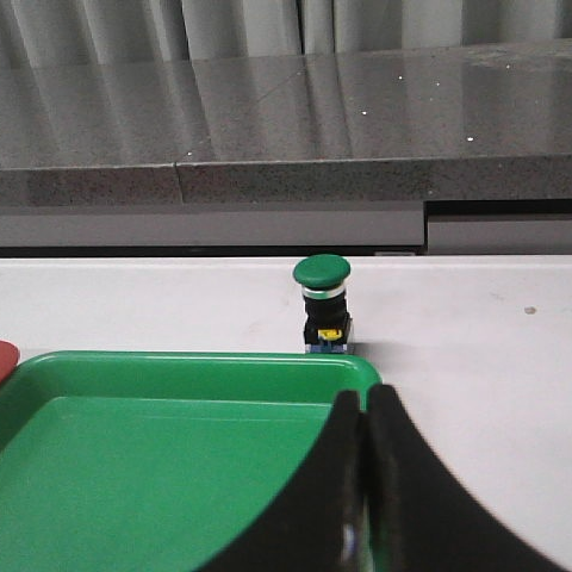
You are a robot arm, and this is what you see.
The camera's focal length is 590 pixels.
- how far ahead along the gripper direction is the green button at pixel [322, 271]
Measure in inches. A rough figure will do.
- 10 in
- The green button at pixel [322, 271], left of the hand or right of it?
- Left
